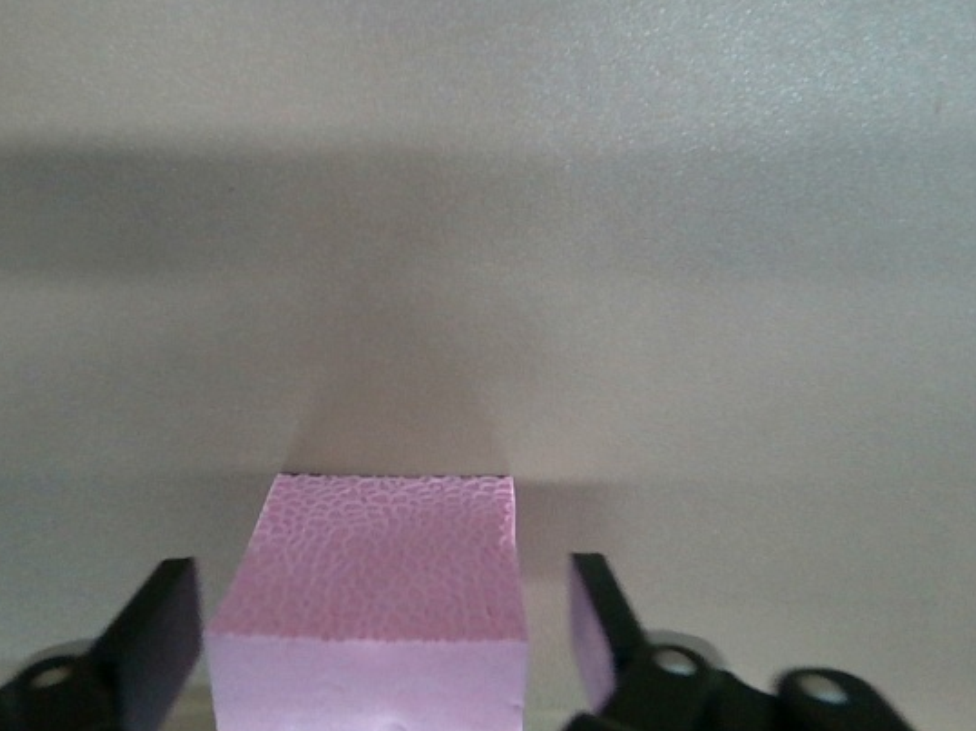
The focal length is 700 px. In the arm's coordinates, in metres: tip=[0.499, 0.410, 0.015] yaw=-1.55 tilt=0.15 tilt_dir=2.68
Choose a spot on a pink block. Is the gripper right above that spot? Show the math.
Pink block: pixel (367, 606)
Where the gripper would land: (384, 574)
Offset right in the image ≈ 0.001 m
Offset up in the image ≈ 0.014 m, ignoring height (the point only appears below the landing spot because of the viewpoint)
Image right, in the arm's axes = (cos(yaw), sin(yaw)) = (cos(-1.55), sin(-1.55)) = (0.021, -1.000)
Image up, in the arm's axes = (-sin(yaw), cos(yaw)) = (1.000, 0.021)
Move = offset right * image right + offset up * image up = 0.001 * (0.021, -1.000) + 0.014 * (1.000, 0.021) = (0.014, -0.001) m
New position = tip + move = (0.499, 0.410) + (0.014, -0.001) = (0.513, 0.409) m
Length of the move = sqrt(0.014^2 + (-0.001)^2) = 0.014 m
Lined up (within 0.02 m)? 0.014 < 0.02, so yes
